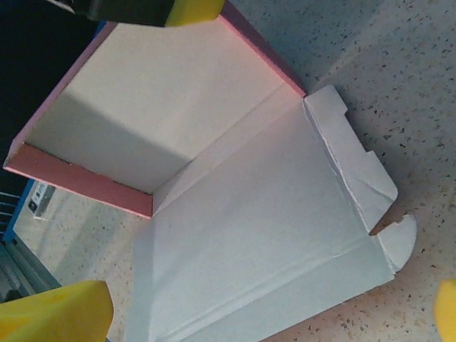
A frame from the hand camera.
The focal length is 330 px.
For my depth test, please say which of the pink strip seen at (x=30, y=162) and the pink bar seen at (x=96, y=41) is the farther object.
the pink strip
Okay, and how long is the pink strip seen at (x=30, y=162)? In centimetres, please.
12.4 centimetres
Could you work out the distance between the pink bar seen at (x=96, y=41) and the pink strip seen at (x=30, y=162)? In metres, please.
0.115 metres
